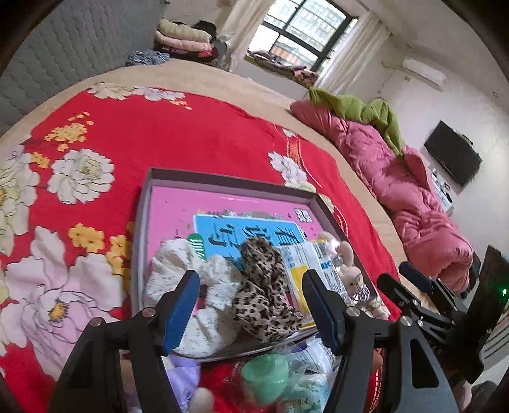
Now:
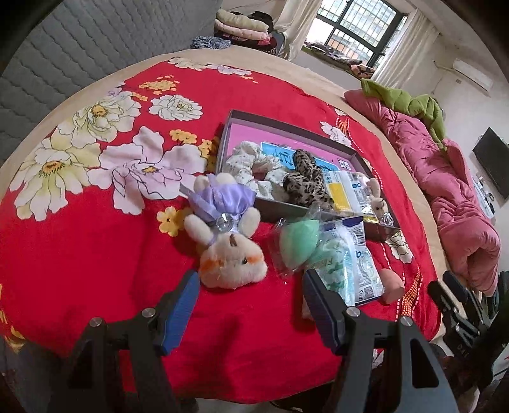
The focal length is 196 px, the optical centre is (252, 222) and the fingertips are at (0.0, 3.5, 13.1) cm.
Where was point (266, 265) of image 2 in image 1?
out of view
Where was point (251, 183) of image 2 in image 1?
[188, 321]
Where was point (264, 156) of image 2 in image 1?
[198, 263]
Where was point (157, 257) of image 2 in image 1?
out of view
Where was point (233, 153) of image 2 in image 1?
[155, 268]
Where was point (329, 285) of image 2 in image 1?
out of view
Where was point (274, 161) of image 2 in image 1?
[214, 271]
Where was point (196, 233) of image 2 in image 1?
out of view
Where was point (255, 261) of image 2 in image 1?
out of view
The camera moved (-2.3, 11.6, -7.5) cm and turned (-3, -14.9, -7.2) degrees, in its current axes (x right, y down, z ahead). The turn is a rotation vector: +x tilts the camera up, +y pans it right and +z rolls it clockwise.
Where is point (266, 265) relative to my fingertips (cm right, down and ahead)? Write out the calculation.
In image 1: out of view, so can't triangulate
Estimated depth ≈ 18.0 cm
Right of the camera ≈ 1.3 cm
Down from the camera ≈ 4.1 cm
From the fingertips = (right, down, depth) − fingertips = (1.3, 4.1, 18.0) − (0.0, 3.5, 13.1) = (1.3, 0.6, 4.9) cm
Between the fingers? no
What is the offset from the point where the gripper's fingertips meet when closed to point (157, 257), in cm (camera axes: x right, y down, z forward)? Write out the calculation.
In image 1: out of view, so can't triangulate
Estimated depth ≈ 16.0 cm
Right of the camera ≈ -8.5 cm
Down from the camera ≈ 3.2 cm
From the fingertips = (right, down, depth) − fingertips = (-8.5, 3.2, 16.0) − (0.0, 3.5, 13.1) = (-8.5, -0.3, 2.9) cm
Between the fingers? no
